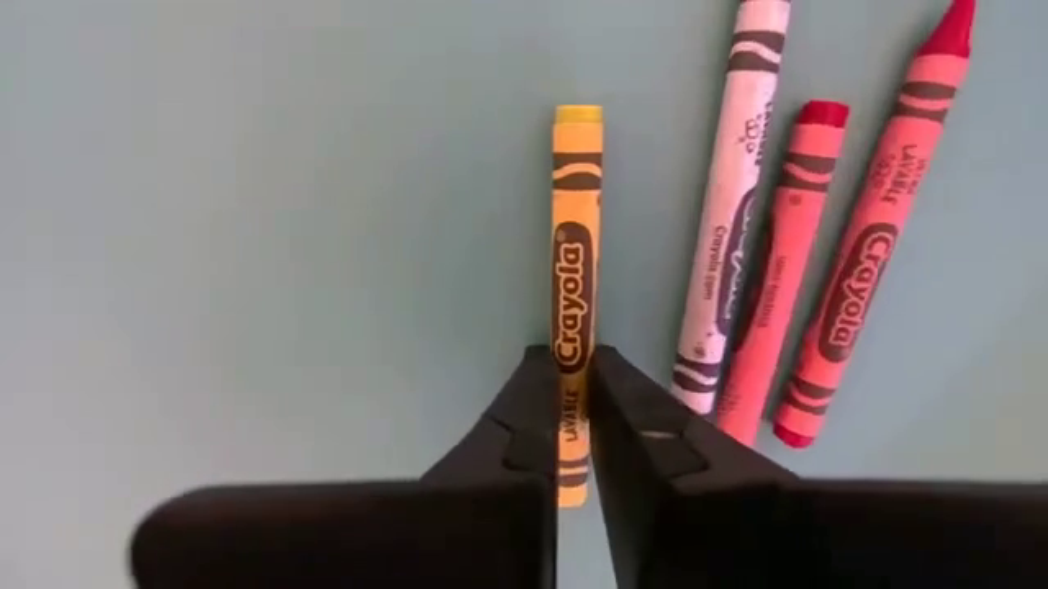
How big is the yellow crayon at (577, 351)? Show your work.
True size ≈ 7.7 cm
Edges: (577, 105), (577, 506)
Size in the image = 506 − 105 = 401 px
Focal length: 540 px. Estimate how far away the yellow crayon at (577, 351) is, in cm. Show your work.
Depth = focal length × true size ÷ size in the image = 540 × 7.7 ÷ 401 = 10.4 cm
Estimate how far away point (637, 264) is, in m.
0.106
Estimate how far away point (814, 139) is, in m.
0.095
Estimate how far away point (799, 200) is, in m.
0.098
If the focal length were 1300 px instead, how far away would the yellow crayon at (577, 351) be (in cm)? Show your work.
Depth = focal length × true size ÷ size in the image = 1300 × 7.7 ÷ 401 = 25.0 cm
